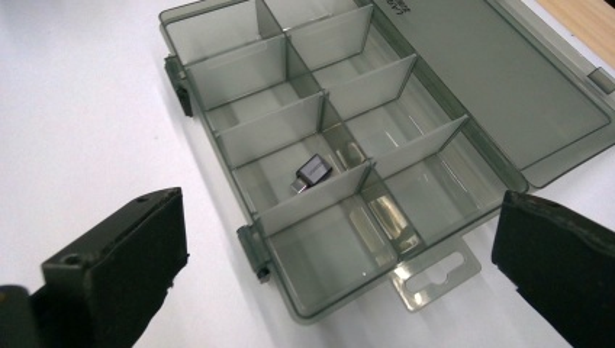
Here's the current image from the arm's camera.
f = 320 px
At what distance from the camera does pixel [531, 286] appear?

Looks like 7.8 cm.

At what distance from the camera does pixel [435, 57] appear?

Looks like 23.7 cm.

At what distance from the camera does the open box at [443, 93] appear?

Looks like 18.2 cm.

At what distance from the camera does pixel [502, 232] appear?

Looks like 8.5 cm.

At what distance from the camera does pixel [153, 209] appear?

Looks like 7.4 cm.

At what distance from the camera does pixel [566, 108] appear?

Looks like 22.3 cm.

